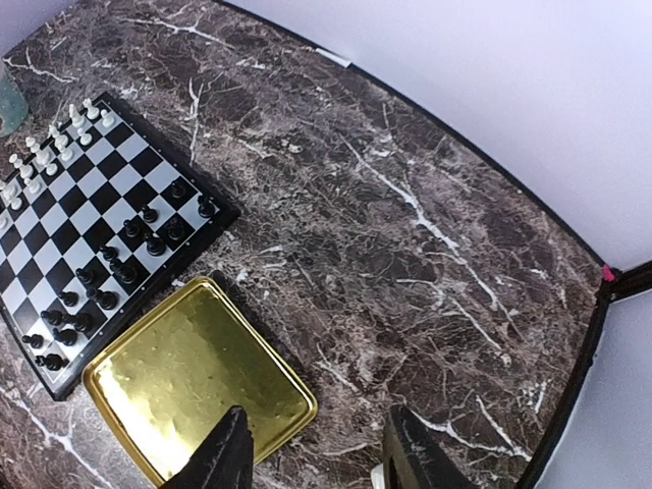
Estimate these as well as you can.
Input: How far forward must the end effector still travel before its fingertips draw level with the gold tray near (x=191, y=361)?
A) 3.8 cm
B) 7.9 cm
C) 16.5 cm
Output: C
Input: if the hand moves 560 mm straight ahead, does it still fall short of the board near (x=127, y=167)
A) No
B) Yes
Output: A
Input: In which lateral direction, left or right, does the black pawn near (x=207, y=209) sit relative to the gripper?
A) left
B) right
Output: A
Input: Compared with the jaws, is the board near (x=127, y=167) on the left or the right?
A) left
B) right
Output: A
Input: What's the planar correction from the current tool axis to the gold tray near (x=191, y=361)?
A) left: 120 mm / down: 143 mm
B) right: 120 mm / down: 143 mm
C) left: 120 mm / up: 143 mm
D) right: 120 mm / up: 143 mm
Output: A
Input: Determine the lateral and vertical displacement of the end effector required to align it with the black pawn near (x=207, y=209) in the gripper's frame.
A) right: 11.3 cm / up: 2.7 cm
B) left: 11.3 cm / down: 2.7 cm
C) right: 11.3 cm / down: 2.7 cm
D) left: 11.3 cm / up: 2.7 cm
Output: B
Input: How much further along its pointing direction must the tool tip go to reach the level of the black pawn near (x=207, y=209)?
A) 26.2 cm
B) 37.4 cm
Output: A
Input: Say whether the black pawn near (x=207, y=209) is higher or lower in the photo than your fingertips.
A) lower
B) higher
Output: B
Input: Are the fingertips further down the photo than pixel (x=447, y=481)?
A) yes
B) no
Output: B
